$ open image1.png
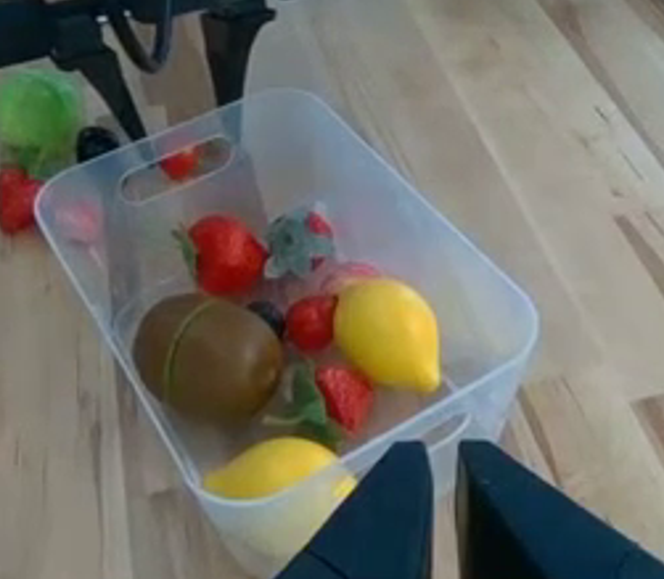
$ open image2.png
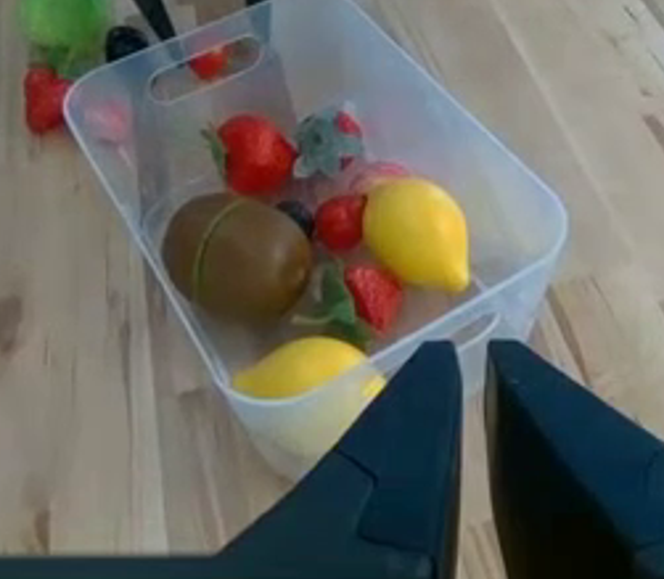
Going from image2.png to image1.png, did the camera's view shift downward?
No

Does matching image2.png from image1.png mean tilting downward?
Yes

